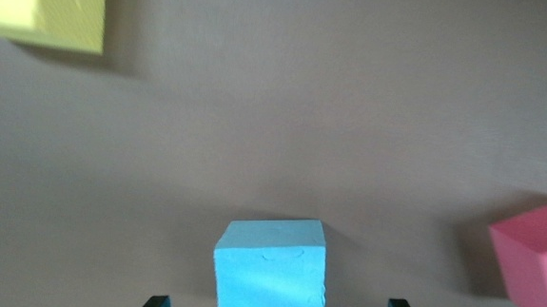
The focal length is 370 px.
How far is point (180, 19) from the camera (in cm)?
23.7
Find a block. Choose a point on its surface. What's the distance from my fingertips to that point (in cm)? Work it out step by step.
Where the fingertips would meet: pixel (282, 306), depth ~ 16.4 cm
Block: pixel (271, 285), depth ~ 19.9 cm
Ahead = object depth - fingertip depth = 19.9 - 16.4 = 3.5 cm
Right of the fingertips ~ -0.8 cm
Down from the fingertips ~ 0.2 cm
Distance = sqrt(ahead**2 + right**2 + down**2) = sqrt(3.5**2 + (-0.8)**2 + 0.2**2) = 3.6 cm
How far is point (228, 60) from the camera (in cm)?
24.0
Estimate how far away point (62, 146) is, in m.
0.25
